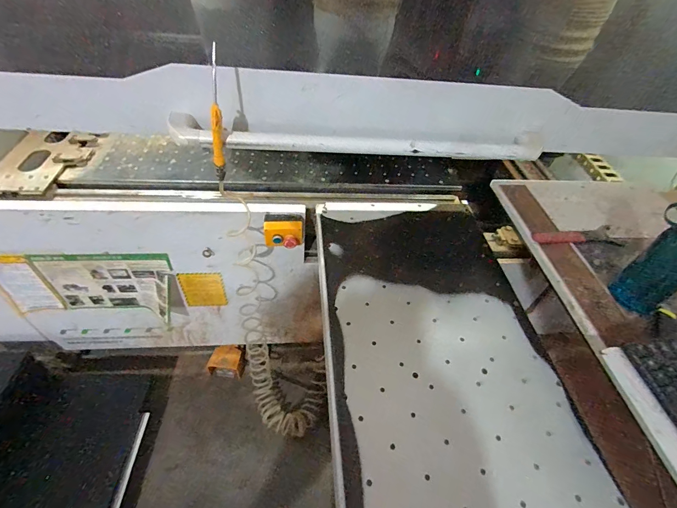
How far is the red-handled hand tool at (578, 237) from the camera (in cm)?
84.0
